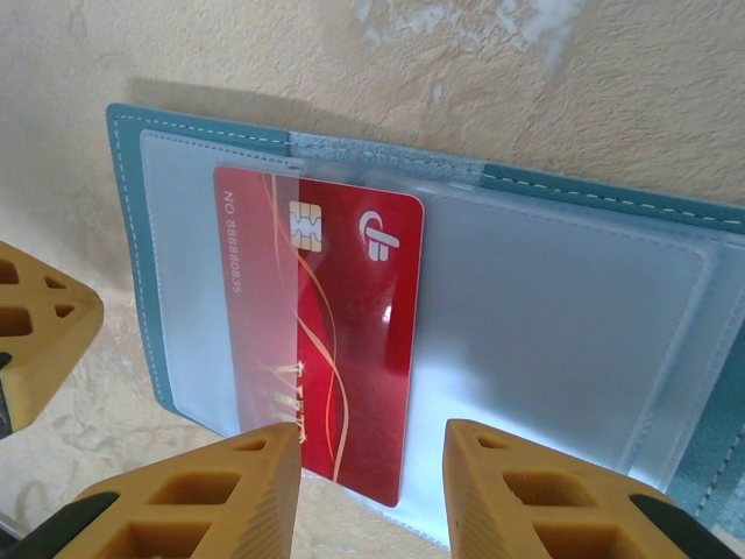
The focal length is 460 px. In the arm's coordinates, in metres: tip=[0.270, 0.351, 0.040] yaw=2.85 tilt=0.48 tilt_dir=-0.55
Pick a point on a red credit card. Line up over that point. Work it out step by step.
Red credit card: at (349, 349)
Spot straight below the gripper: (406, 398)
Error right in the picture ~ -0.015 m
Error up in the picture ~ 0.010 m
Picture right, in the arm's axes = (cos(yaw), sin(yaw)) = (cos(2.85), sin(2.85)) = (-0.958, 0.287)
Picture up, in the arm's axes = (-sin(yaw), cos(yaw)) = (-0.287, -0.958)
Move = error right * picture right + error up * picture up = -0.015 * (-0.958, 0.287) + 0.010 * (-0.287, -0.958) = (0.011, -0.014) m
Goal = tip + move = (0.270, 0.351) + (0.011, -0.014) = (0.281, 0.337) m
Distance to move = sqrt(0.011**2 + (-0.014)**2) = 0.018 m
Lined up to begin with (within 0.02 m)? 0.018 < 0.02, so yes
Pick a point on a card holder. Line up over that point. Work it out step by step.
Card holder: at (560, 303)
Spot straight below the gripper: (406, 398)
Error right in the picture ~ 0.030 m
Error up in the picture ~ 0.029 m
Picture right, in the arm's axes = (cos(yaw), sin(yaw)) = (cos(2.85), sin(2.85)) = (-0.958, 0.287)
Picture up, in the arm's axes = (-sin(yaw), cos(yaw)) = (-0.287, -0.958)
Move = error right * picture right + error up * picture up = 0.030 * (-0.958, 0.287) + 0.029 * (-0.287, -0.958) = (-0.037, -0.019) m
Goal = tip + move = (0.270, 0.351) + (-0.037, -0.019) = (0.233, 0.332) m
Distance to move = sqrt((-0.037)**2 + (-0.019)**2) = 0.042 m
Lined up to begin with (within 0.02 m)? 0.042 >= 0.02, so no
